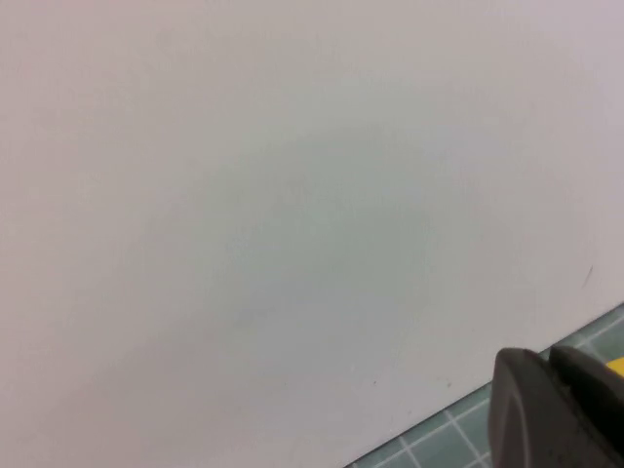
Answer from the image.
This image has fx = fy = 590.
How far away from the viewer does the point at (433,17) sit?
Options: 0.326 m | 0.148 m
0.326 m
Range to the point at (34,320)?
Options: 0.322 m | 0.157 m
0.322 m
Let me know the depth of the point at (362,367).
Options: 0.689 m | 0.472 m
0.472 m
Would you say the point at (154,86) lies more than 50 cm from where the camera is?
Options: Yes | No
No
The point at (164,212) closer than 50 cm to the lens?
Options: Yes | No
Yes
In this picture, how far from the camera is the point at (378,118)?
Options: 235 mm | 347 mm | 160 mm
347 mm
